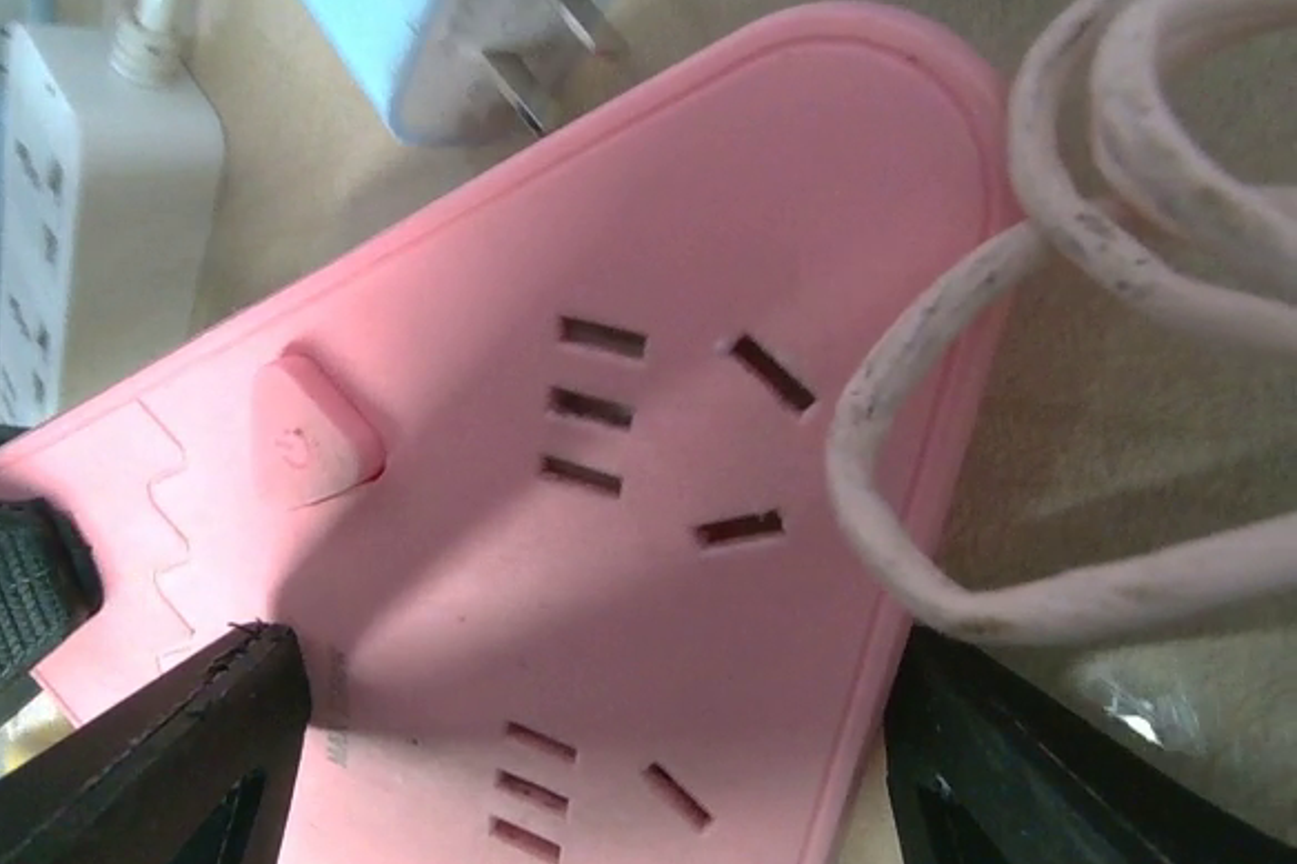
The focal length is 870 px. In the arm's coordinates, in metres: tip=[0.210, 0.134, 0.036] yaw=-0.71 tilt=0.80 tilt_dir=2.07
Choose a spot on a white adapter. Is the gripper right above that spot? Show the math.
White adapter: pixel (114, 161)
Going straight down, the gripper lands at: (592, 675)
Error right in the image ≈ -0.140 m
Error up in the image ≈ 0.060 m
Image right, in the arm's axes = (cos(yaw), sin(yaw)) = (cos(-0.71), sin(-0.71)) = (0.758, -0.652)
Image up, in the arm's axes = (-sin(yaw), cos(yaw)) = (0.652, 0.758)
Move = error right · image right + error up · image up = -0.140 · (0.758, -0.652) + 0.060 · (0.652, 0.758) = (-0.067, 0.137) m
New position = tip + move = (0.210, 0.134) + (-0.067, 0.137) = (0.143, 0.271) m
Distance to move = √((-0.067)² + 0.137²) = 0.153 m
Lined up (within 0.02 m)? 0.153 ≥ 0.02, so no
